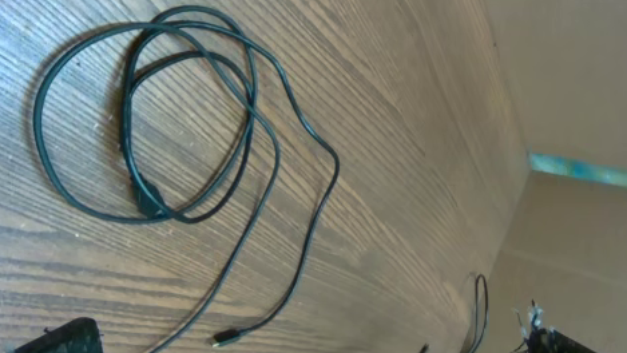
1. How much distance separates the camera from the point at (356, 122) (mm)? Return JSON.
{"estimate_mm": 483}
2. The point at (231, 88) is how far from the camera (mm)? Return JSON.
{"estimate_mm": 352}
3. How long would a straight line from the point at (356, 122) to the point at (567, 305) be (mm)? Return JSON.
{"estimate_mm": 694}
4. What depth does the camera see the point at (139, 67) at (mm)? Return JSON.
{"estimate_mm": 293}
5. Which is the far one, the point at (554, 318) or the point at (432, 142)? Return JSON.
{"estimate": "point at (554, 318)"}
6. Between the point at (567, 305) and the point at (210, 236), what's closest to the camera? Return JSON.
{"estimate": "point at (210, 236)"}
